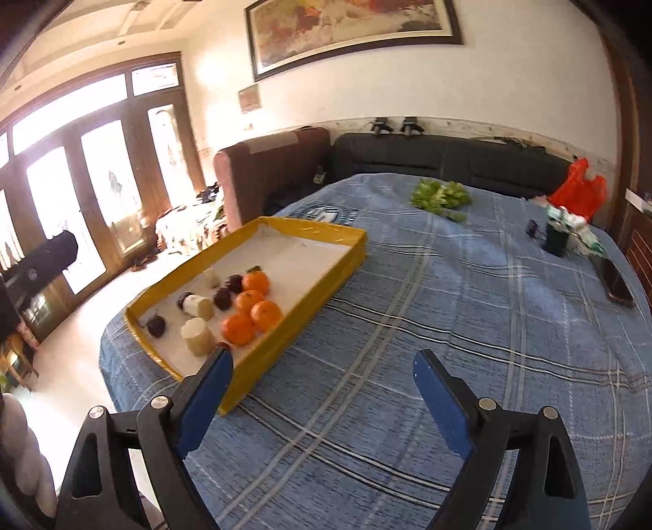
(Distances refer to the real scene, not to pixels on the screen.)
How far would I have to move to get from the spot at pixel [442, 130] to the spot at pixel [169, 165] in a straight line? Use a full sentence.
Measured in 3D, the distance from the spot at pixel [442, 130] to the spot at pixel [169, 165] is 304.8cm.
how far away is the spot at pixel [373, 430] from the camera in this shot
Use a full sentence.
The distance between the camera and the spot at pixel [373, 430] comes out to 17.2cm.
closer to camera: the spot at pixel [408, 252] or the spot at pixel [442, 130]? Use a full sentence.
Between the spot at pixel [408, 252] and the spot at pixel [442, 130], the one closer to the camera is the spot at pixel [408, 252].
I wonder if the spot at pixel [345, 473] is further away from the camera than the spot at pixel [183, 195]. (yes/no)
no
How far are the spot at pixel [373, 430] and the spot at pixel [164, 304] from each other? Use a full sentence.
The estimated distance from the spot at pixel [164, 304] to the spot at pixel [373, 430] is 33.3cm.
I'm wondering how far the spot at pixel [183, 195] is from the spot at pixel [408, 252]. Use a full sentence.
The Euclidean distance from the spot at pixel [408, 252] to the spot at pixel [183, 195] measures 333.0cm.
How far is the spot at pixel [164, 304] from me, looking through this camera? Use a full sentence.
The camera depth at the spot at pixel [164, 304] is 32.7cm.
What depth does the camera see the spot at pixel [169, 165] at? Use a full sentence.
From where the picture was taken, the spot at pixel [169, 165] is about 251.5cm away.
